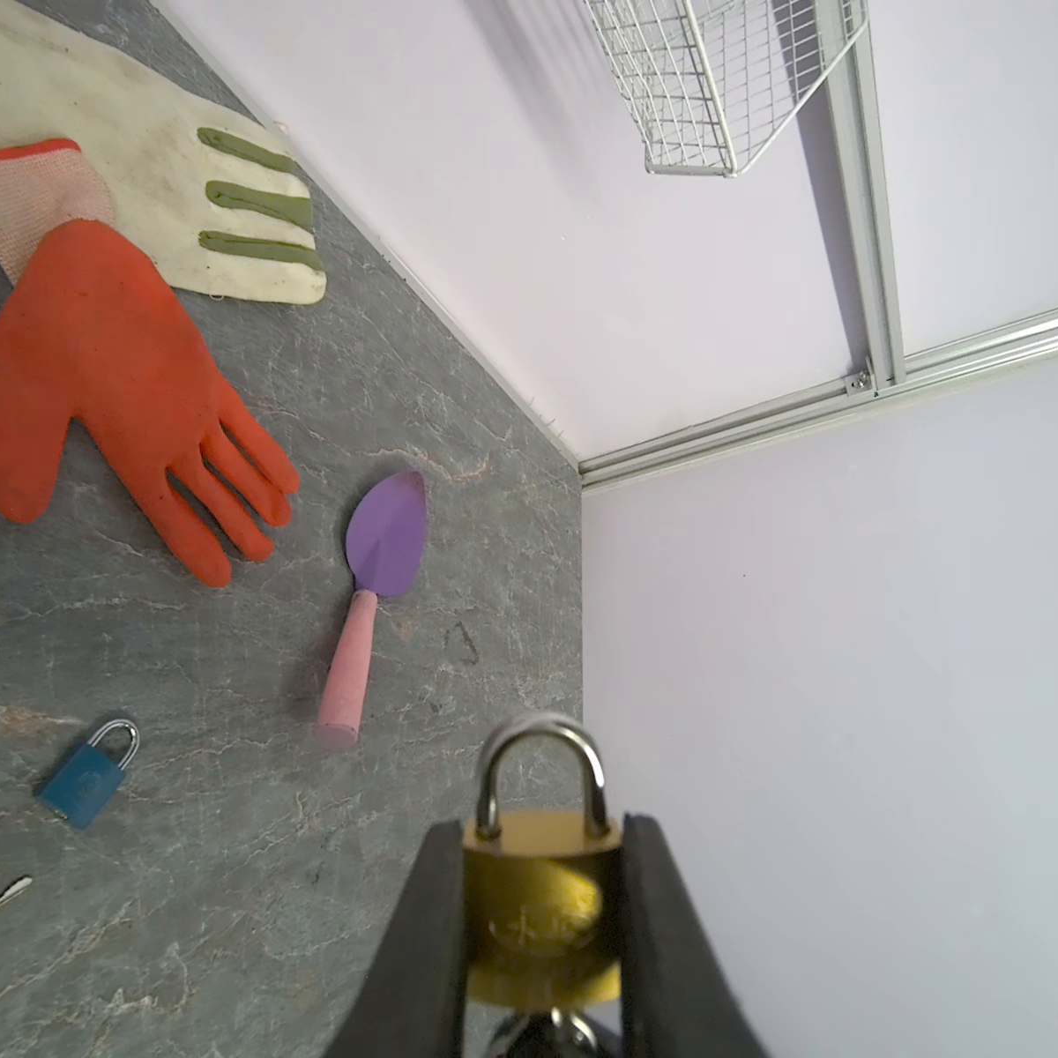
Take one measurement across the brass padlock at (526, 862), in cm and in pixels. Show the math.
Real size ≈ 2.2 cm
Edge pixels: (465, 862), (619, 862)
Apparent size = 619 - 465 = 154 px
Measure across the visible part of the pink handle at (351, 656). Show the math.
Real size ≈ 10.2 cm
Edge pixels: (333, 749), (365, 590)
Apparent size = √((365 - 333)² + (749 - 590)²) = 162 px
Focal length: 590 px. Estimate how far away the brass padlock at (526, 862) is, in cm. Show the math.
Depth = focal length · real size / apparent size = 590 · 2.2 / 154 = 8.4 cm
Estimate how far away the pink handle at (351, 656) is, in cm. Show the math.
Depth = focal length · real size / apparent size = 590 · 10.2 / 162 = 37.1 cm
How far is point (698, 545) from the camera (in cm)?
76.0
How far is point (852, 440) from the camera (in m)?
0.711
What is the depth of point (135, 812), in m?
0.281
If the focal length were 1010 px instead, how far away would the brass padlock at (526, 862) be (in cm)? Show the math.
Depth = focal length · real size / apparent size = 1010 · 2.2 / 154 = 14.4 cm
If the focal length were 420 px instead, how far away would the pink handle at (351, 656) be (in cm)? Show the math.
Depth = focal length · real size / apparent size = 420 · 10.2 / 162 = 26.4 cm
